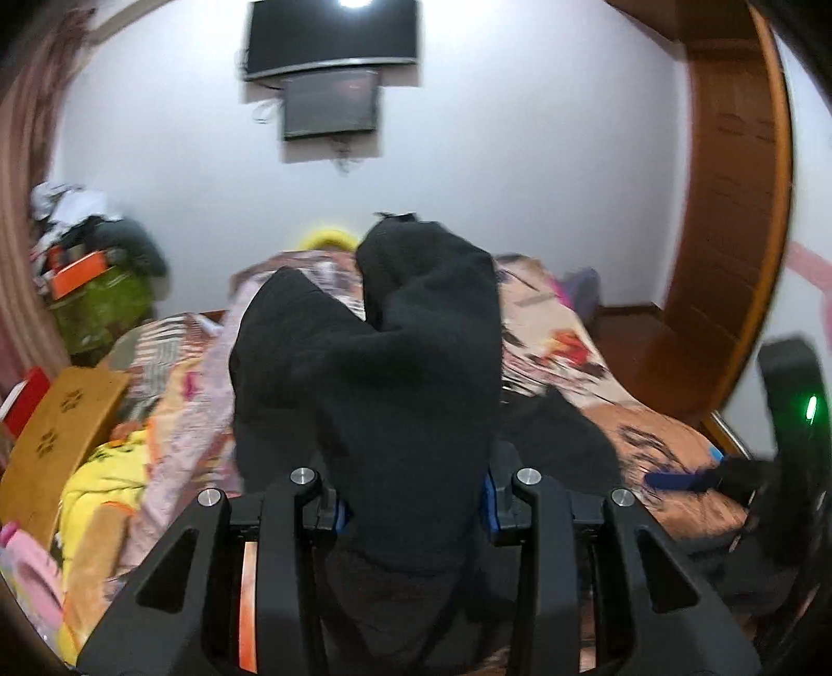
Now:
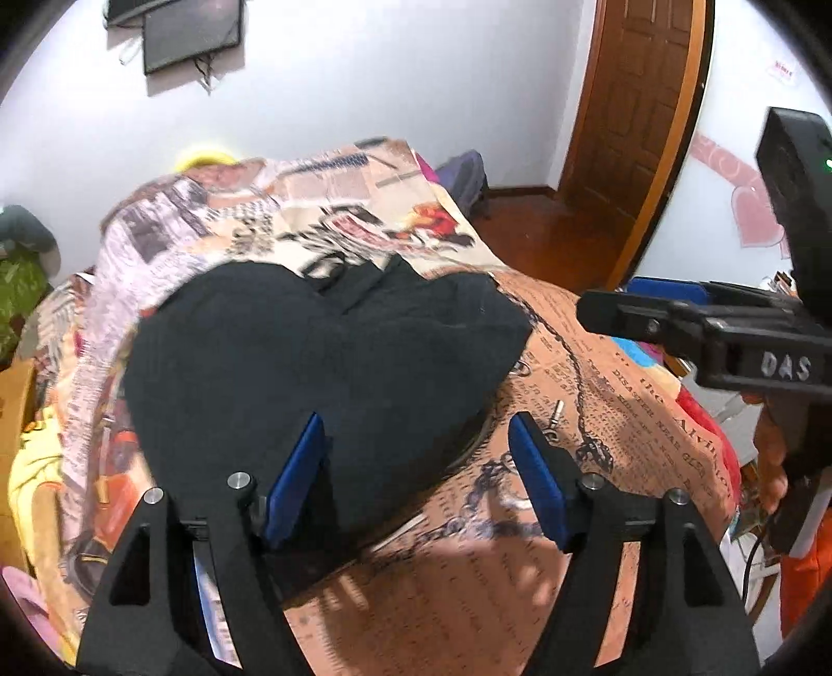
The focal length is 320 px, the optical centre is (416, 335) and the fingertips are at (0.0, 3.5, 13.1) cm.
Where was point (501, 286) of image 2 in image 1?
[643, 426]
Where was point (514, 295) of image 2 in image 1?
[654, 435]
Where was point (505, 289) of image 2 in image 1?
[649, 430]
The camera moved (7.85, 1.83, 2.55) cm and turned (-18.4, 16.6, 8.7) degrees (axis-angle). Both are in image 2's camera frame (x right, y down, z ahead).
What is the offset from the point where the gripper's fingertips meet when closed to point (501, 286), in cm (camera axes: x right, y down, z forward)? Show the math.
In image 1: (643, 426)
Lens distortion: too large to triangulate
Depth by eye ≈ 32.8 cm
Right of the camera ≈ 8.9 cm
Down from the camera ≈ -5.2 cm
Offset = (right, down, depth) - fingertips = (8.9, -5.2, 32.8) - (0.0, 3.5, 13.1) = (8.9, -8.7, 19.7) cm
Would closing now pinch that exact spot? no
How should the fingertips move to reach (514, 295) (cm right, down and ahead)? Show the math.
In image 1: (654, 435)
Lens distortion: too large to triangulate
Depth by eye ≈ 31.8 cm
Right of the camera ≈ 10.1 cm
Down from the camera ≈ -4.2 cm
Offset = (right, down, depth) - fingertips = (10.1, -4.2, 31.8) - (0.0, 3.5, 13.1) = (10.1, -7.7, 18.7) cm
Would closing now pinch that exact spot? no
